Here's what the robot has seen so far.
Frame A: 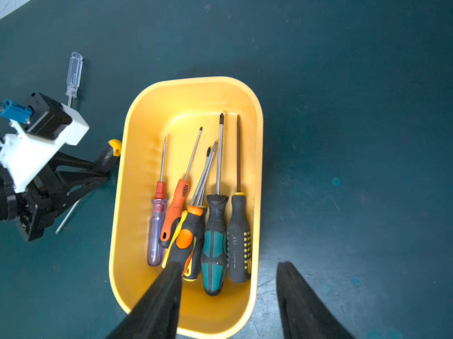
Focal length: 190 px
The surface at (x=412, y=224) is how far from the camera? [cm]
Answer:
around 21.9 cm
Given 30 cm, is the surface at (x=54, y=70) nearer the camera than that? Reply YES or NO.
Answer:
NO
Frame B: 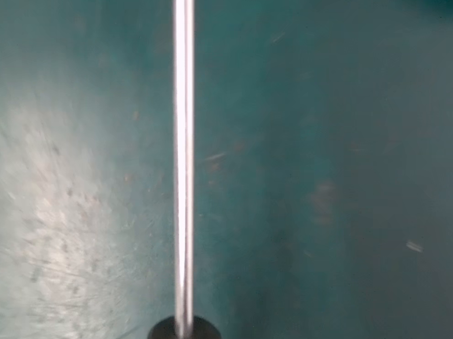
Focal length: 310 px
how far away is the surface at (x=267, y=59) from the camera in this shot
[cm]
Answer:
around 19.7 cm
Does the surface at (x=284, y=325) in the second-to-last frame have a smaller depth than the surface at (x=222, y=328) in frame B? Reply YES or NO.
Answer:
YES
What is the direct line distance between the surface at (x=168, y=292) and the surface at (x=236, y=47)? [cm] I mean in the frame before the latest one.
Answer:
around 31.1 cm
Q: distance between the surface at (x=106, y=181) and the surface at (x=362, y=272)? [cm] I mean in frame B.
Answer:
around 16.1 cm
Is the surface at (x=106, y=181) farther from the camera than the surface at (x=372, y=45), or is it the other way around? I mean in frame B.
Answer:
the surface at (x=372, y=45)
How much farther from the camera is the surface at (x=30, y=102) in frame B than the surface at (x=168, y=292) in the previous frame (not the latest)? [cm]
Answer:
8.8 cm
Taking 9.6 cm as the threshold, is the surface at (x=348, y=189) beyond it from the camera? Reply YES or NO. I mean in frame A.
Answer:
YES
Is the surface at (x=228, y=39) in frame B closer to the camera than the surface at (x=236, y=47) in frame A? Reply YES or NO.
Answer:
YES
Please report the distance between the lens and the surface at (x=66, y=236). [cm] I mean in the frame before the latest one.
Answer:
around 31.2 cm
